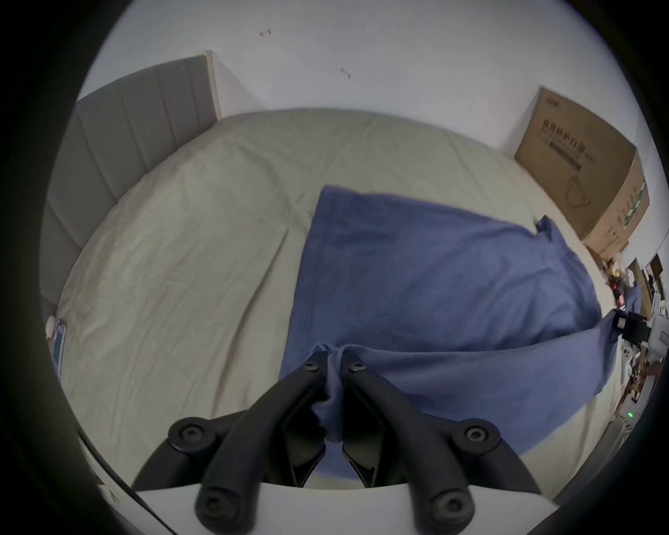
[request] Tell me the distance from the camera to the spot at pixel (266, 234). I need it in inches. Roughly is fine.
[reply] ~8 in
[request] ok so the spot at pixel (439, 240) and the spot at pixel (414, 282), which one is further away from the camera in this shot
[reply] the spot at pixel (439, 240)
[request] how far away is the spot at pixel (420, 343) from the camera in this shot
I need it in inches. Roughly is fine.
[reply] ~6 in
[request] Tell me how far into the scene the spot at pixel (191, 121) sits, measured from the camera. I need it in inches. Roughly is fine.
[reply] ~19 in
